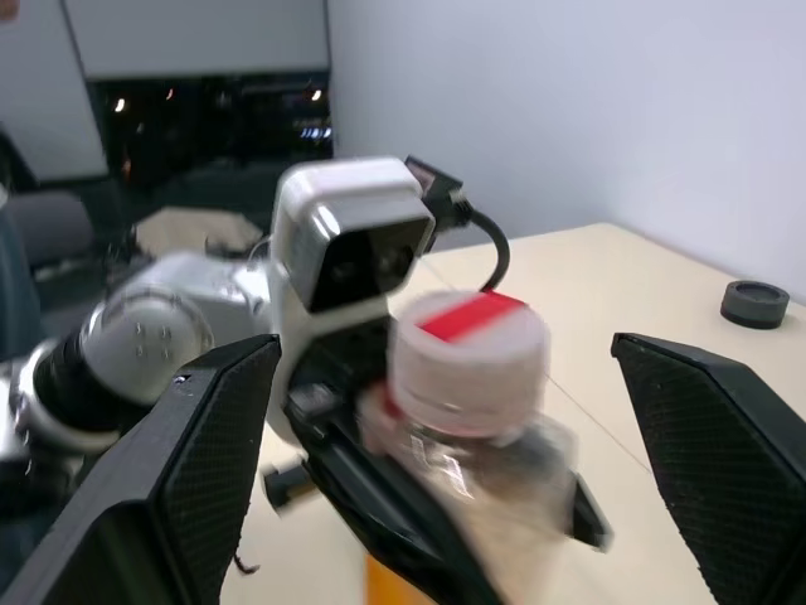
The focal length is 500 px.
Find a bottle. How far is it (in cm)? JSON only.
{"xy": [455, 415], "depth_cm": 10.6}
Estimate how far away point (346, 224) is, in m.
0.138
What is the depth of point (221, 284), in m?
0.224
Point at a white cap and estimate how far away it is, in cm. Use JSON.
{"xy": [474, 383], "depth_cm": 10.3}
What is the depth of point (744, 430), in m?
0.067
